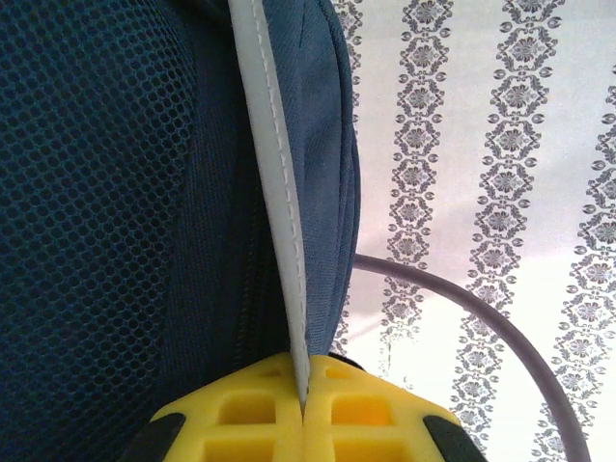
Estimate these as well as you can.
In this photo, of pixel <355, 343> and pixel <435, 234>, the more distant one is pixel <355, 343>.
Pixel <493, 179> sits 567 millimetres from the camera.
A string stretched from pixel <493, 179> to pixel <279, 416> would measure 585 millimetres.
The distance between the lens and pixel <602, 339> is 555 millimetres.
